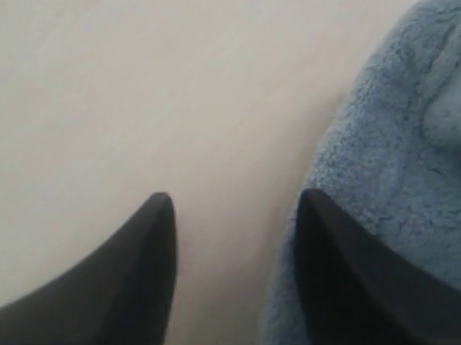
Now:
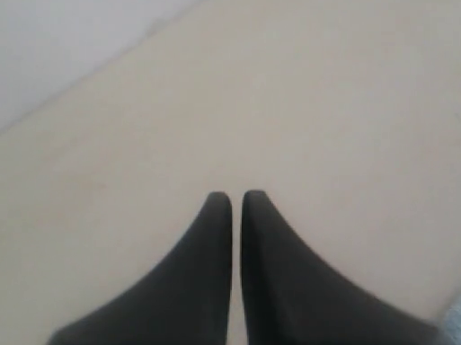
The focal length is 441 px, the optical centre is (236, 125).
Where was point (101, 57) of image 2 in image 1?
out of view
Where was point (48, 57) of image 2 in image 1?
out of view
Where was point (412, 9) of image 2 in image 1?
out of view
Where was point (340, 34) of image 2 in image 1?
out of view
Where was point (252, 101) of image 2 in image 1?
out of view
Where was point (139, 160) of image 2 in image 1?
out of view
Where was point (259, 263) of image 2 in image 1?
on the gripper
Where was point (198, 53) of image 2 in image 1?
out of view
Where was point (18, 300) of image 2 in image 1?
out of view
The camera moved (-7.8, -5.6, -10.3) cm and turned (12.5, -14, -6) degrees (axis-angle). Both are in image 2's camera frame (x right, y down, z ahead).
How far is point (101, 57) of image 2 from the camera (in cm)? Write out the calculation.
Same point in image 1: out of view, so can't triangulate
Depth by eye ≈ 41.1 cm
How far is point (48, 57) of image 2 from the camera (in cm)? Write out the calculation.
Same point in image 1: out of view, so can't triangulate
Depth by eye ≈ 37.7 cm
